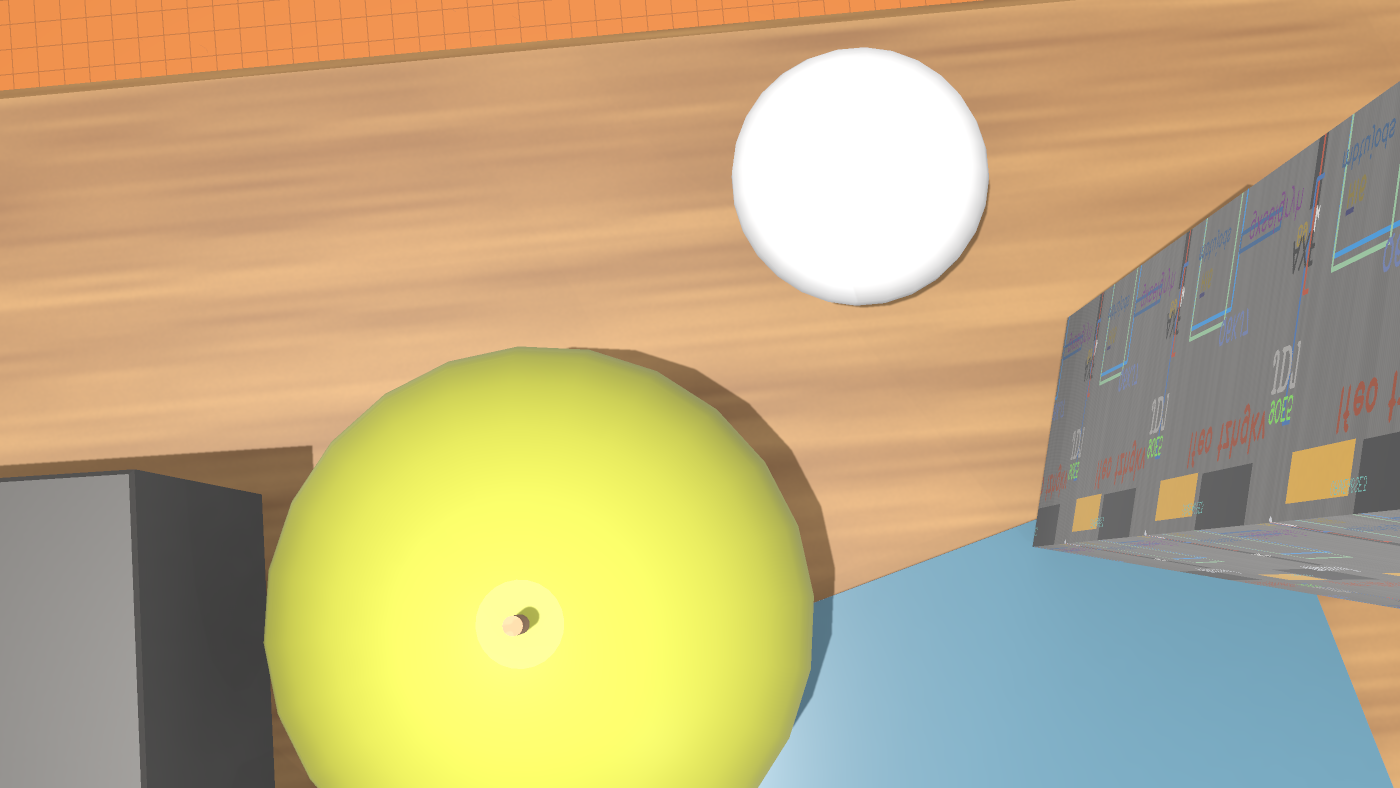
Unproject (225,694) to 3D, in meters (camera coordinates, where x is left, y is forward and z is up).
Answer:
(0.069, 0.296, -0.044)

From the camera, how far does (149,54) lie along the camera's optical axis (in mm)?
1302

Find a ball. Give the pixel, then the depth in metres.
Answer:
(860, 176), 0.297 metres

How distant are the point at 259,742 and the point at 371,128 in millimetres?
102

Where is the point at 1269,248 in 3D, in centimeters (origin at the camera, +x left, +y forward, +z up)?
(-5.9, 21.0, 1.5)

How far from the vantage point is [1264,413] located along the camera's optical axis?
20.1 cm

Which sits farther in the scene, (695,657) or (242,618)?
(242,618)

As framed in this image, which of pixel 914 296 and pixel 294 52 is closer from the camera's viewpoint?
pixel 914 296

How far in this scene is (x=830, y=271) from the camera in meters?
0.306

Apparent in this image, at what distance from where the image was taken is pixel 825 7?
130.5cm

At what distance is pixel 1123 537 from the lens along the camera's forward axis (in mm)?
258

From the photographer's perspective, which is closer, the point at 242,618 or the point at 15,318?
the point at 242,618

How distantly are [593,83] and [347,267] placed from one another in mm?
51

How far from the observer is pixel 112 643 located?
25.3 centimetres

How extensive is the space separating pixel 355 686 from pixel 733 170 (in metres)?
0.102

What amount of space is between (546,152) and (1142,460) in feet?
0.411

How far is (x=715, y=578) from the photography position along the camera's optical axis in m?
0.265

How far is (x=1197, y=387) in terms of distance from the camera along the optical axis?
0.231 m
